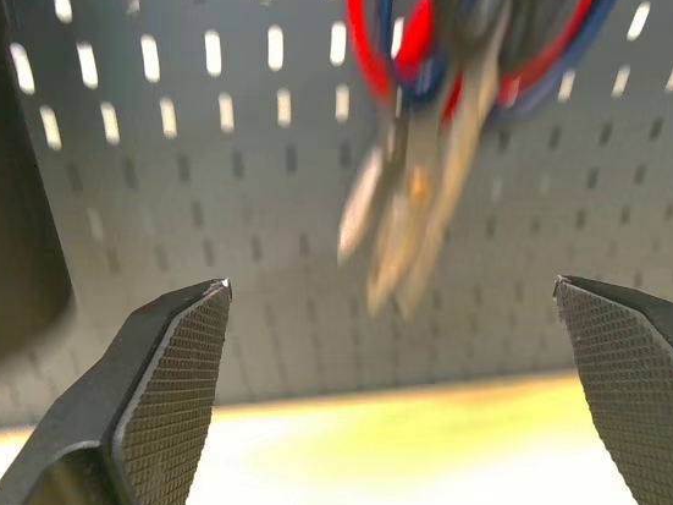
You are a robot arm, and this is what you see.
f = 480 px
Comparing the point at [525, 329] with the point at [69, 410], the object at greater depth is the point at [525, 329].
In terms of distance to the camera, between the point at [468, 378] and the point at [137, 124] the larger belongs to the point at [468, 378].
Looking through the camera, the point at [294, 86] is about 182 mm away.
